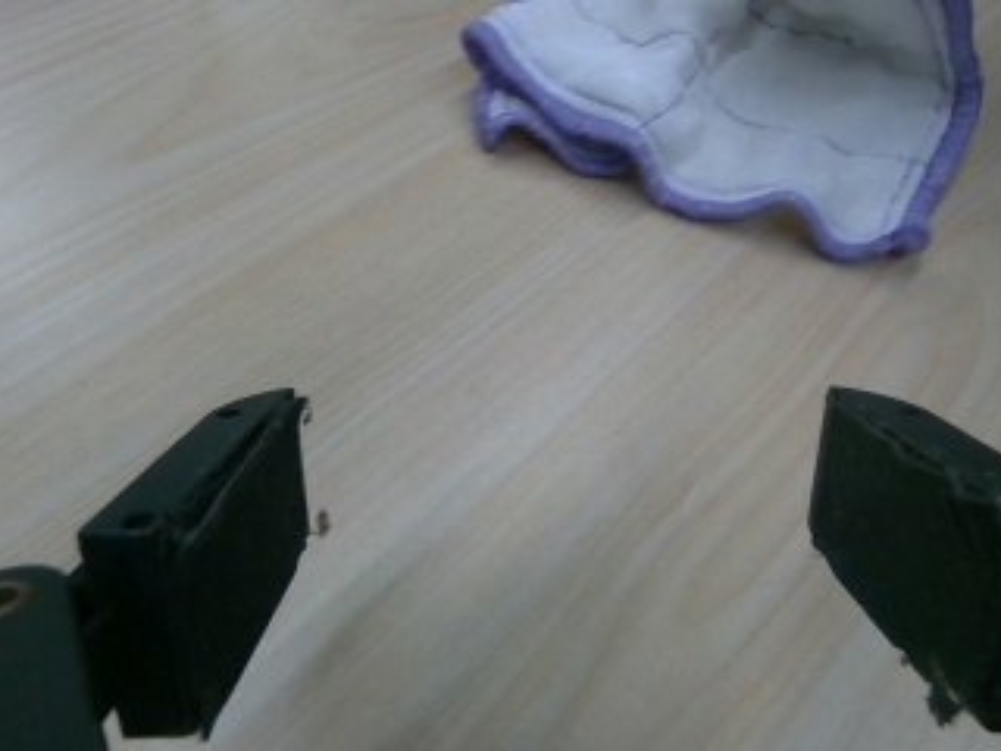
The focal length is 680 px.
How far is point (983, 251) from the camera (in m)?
0.184
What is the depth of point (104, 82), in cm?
19.2
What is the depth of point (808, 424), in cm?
14.8
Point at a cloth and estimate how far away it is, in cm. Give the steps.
Location: (749, 107)
Endpoints: (477, 129), (971, 129)
Size in pixels = 971 - 477 = 494 px
Real size ≈ 14.5 cm
Depth = focal length × real size / size in pixels = 680 × 14.5 / 494 = 20.0 cm
